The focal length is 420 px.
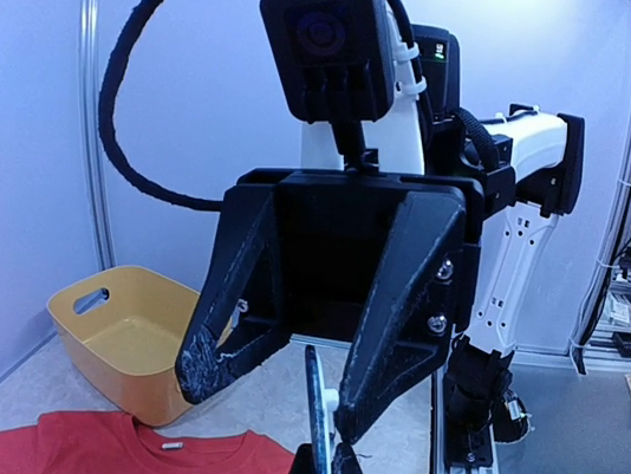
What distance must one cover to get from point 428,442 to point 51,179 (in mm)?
801

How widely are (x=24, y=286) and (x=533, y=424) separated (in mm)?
912

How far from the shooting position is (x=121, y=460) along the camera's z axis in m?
0.458

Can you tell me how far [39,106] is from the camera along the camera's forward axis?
626mm

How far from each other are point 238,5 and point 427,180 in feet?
2.093

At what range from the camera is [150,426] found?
52.7cm

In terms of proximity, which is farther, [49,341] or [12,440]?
[49,341]

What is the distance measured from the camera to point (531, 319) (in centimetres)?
71.5

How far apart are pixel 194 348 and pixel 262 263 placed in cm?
4.3

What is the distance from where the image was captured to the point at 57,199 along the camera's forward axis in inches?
28.14

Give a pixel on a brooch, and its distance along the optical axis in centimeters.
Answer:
(319, 411), 9.2 centimeters

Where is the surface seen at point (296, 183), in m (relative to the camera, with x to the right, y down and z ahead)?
(-0.007, -0.019, 0.151)

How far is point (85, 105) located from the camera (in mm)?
741

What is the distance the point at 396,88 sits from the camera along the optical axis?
0.472 ft

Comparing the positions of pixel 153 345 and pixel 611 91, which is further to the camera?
pixel 153 345

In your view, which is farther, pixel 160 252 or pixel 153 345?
pixel 160 252

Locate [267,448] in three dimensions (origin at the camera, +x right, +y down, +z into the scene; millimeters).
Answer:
(-65, 283, 510)

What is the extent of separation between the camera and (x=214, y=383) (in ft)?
0.374
